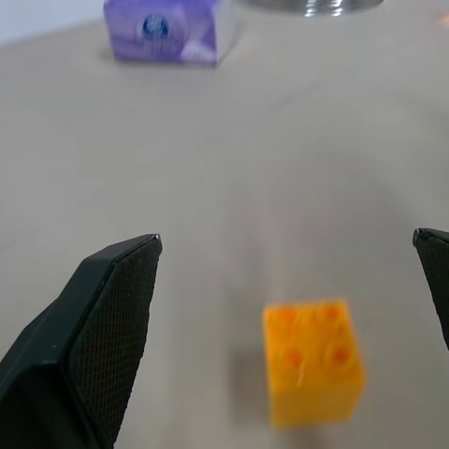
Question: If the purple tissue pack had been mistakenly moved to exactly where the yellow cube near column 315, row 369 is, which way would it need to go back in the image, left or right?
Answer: Left

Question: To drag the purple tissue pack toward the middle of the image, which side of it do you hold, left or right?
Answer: Right

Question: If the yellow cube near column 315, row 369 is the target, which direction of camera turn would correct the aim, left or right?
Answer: Right

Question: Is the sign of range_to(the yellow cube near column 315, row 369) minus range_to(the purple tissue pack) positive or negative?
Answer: Negative

